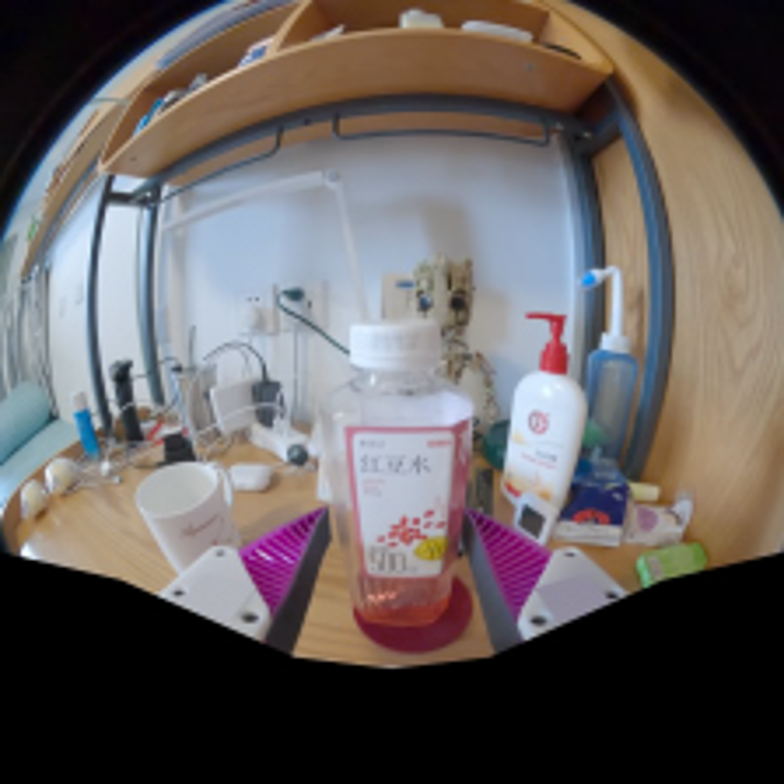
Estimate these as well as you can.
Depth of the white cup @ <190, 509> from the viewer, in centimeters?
The camera is 15.4 centimeters from the white cup @ <190, 509>.
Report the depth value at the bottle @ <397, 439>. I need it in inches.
The camera is 4.6 inches from the bottle @ <397, 439>.
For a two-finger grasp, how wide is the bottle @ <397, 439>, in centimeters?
Around 6.1 centimeters, I'd say.
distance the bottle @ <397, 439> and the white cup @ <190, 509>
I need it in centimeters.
14.9 centimeters
